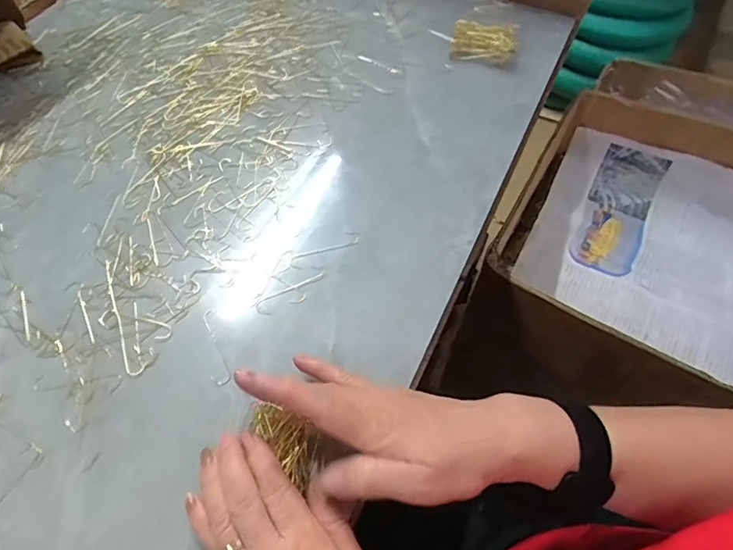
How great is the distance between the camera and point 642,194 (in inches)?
29.09

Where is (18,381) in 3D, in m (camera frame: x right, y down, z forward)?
(-0.260, 0.080, 0.361)

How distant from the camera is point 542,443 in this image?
0.300 metres

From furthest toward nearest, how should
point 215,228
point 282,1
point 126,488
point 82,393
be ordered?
point 282,1
point 215,228
point 82,393
point 126,488

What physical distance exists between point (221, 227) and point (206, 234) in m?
0.015

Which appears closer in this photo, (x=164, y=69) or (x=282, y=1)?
(x=164, y=69)

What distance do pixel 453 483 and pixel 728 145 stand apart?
0.592 metres

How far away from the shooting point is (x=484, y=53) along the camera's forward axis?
570 millimetres

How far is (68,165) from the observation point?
0.478 metres

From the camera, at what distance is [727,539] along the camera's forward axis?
0.242 meters

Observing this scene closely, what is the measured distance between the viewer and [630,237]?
695 mm

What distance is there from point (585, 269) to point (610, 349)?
0.185 meters

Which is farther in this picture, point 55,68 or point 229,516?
point 55,68

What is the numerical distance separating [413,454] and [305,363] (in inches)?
4.14

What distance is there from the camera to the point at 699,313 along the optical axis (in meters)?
0.632

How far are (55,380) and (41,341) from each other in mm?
38

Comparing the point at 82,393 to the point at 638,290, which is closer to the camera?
the point at 82,393

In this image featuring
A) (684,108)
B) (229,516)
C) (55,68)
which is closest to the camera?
(229,516)

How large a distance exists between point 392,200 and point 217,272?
0.169 metres

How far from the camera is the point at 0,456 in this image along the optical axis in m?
0.333

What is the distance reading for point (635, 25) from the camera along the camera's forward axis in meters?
1.751

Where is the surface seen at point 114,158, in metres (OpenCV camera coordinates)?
(-0.251, -0.116, 0.483)

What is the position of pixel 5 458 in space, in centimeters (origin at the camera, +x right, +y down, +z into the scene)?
(-24.9, 12.6, 33.3)
